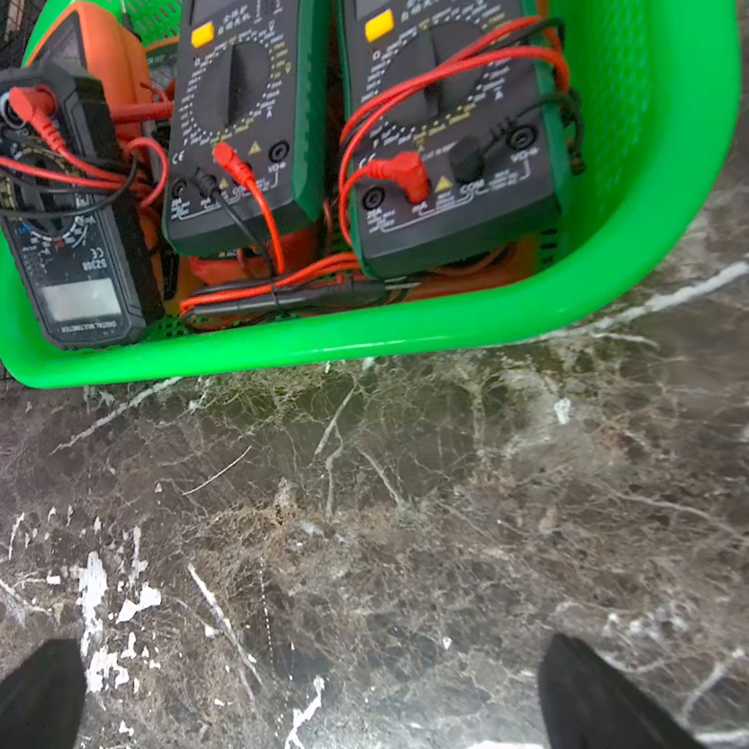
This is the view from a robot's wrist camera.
- quick check: the green basket seen at (x=645, y=11) left or right of the tool tip
[A] right [B] left
- A
- quick check: the black multimeter seen at (x=254, y=22) left or right of the tool tip
[A] left [B] right
- A
- remaining fingertip advance to the black multimeter seen at (x=254, y=22)?
[A] 15 cm [B] 50 cm [C] 22 cm [D] 33 cm
- C
- what's the forward distance to the green basket seen at (x=645, y=11) from the fingertips along the gripper's pointing direction
[A] 3 cm [B] 6 cm [C] 13 cm [D] 28 cm
- C
